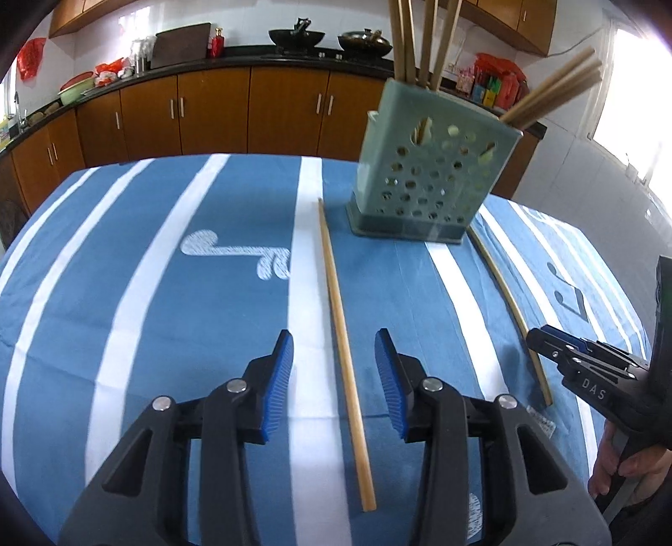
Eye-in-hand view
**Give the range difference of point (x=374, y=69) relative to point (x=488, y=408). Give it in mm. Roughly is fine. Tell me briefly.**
In this image, point (x=374, y=69) is behind point (x=488, y=408) by roughly 914 mm.

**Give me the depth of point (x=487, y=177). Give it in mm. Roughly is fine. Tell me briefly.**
From the lens, point (x=487, y=177) is about 202 mm away.

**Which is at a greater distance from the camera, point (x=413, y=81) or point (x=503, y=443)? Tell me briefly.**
Ranking point (x=413, y=81) and point (x=503, y=443) by depth, the farther comes out as point (x=413, y=81).

